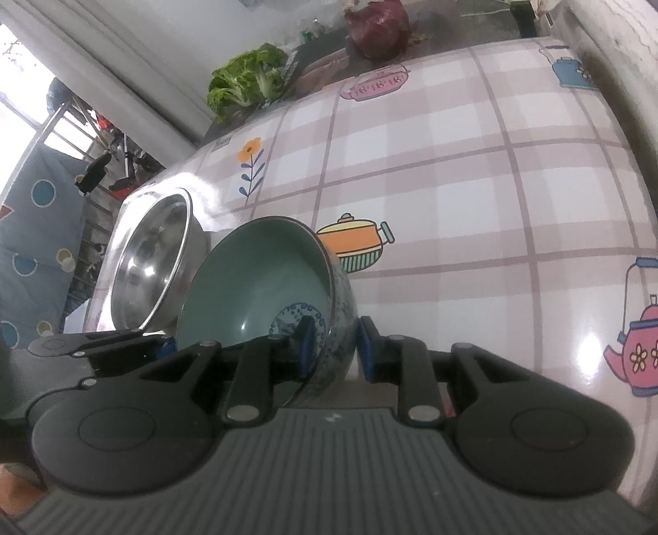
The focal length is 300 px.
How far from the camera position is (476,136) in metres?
0.19

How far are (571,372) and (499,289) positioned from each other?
0.06 m

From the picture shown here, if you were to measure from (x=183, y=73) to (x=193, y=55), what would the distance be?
0.401ft

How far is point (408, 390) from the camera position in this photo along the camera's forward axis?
65mm

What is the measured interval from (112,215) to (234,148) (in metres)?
2.30

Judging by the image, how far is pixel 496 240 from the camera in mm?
154

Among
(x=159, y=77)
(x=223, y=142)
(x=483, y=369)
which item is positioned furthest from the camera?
(x=159, y=77)

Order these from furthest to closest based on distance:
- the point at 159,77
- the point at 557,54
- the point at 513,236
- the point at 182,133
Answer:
the point at 182,133 → the point at 159,77 → the point at 557,54 → the point at 513,236

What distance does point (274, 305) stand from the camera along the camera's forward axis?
0.18 metres

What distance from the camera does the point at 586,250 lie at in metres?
0.12

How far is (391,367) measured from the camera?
0.09 metres

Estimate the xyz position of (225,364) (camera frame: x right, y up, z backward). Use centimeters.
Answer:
(-3.3, -3.5, -8.6)

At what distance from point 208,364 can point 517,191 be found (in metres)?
0.18

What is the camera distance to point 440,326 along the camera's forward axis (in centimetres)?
15.1

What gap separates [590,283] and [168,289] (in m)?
0.28

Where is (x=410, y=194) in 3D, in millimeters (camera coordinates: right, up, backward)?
(50, 37, -197)

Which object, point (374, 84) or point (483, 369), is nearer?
point (483, 369)

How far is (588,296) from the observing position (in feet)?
0.37

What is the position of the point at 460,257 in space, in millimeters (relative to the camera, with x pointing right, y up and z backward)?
(70, -4, -161)

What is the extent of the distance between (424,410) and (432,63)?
0.30 metres

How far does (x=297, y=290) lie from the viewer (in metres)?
0.17

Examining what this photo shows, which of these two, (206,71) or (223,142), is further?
(206,71)

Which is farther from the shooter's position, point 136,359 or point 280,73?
point 280,73
